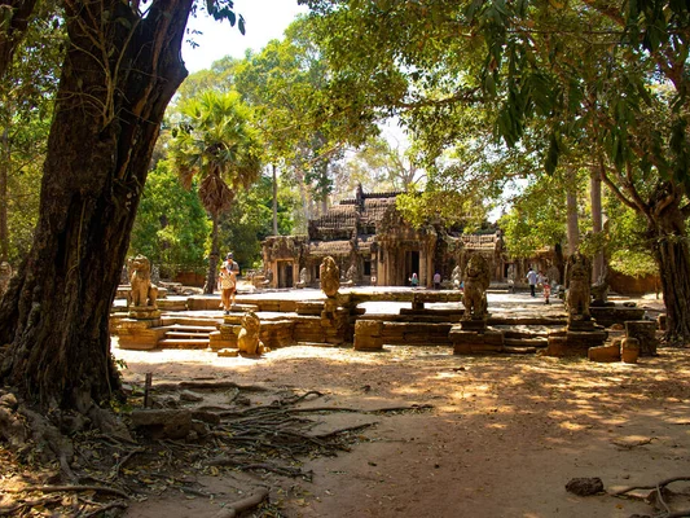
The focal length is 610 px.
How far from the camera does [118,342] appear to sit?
13.2 metres

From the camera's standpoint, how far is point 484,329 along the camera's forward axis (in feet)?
38.3

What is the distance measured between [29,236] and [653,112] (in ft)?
67.5

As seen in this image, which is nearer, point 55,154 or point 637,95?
point 637,95

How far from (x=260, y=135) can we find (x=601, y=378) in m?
7.05

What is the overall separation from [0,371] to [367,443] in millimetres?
3026

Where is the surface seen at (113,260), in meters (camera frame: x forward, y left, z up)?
(5.34, 2.03, -0.02)

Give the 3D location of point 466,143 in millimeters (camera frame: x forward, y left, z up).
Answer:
(14886, -2971, 2828)

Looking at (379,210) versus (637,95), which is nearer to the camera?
(637,95)

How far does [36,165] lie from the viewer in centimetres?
1879

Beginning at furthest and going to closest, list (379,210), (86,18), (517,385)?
(379,210), (517,385), (86,18)

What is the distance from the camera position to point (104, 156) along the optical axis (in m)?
5.13

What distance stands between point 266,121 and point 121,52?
5.92 meters

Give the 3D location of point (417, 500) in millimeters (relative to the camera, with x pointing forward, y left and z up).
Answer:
(4102, -488, -1625)

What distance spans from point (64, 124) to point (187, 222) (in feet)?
89.5

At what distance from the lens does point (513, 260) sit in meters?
33.7

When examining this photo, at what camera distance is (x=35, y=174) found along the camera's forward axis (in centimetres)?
1860

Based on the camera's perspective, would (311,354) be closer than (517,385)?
No

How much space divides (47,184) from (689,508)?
5.22 m

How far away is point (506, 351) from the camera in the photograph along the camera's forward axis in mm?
11527

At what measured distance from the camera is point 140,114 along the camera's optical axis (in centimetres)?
551

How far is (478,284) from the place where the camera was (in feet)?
38.9

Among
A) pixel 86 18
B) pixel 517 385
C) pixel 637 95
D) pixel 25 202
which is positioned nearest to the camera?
pixel 637 95
